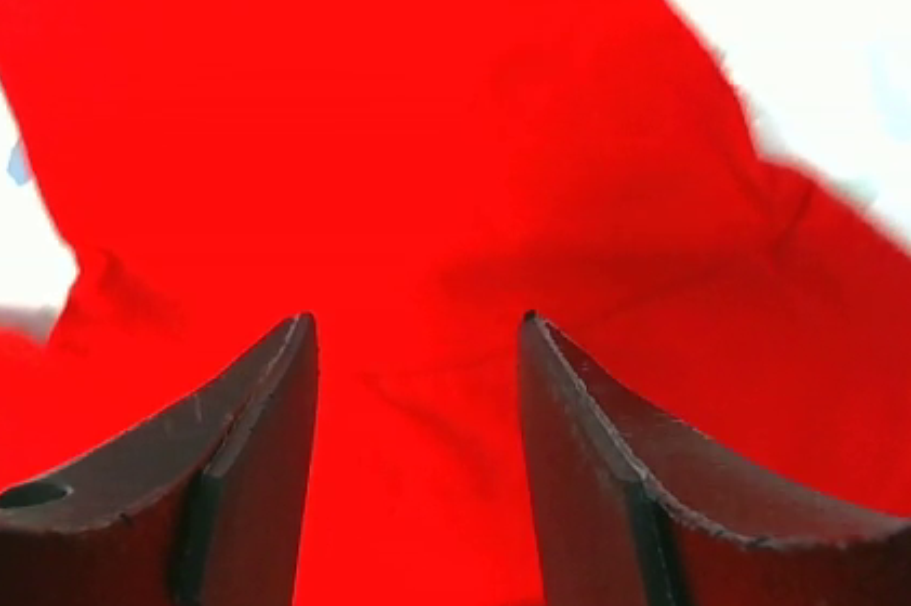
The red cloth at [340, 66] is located 0.086 metres from the end effector's fingertips.
